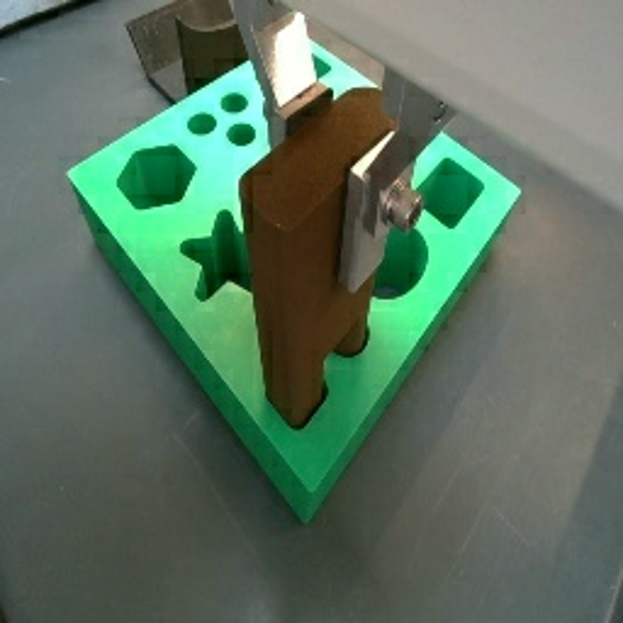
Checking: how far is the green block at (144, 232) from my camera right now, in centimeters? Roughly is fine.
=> ~24 centimeters
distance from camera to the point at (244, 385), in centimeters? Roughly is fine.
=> ~20 centimeters
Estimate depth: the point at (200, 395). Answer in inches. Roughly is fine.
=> ~10 inches
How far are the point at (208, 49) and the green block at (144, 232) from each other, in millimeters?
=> ~167 millimeters
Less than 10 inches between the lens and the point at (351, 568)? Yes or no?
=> yes
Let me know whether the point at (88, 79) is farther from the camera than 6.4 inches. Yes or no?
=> yes
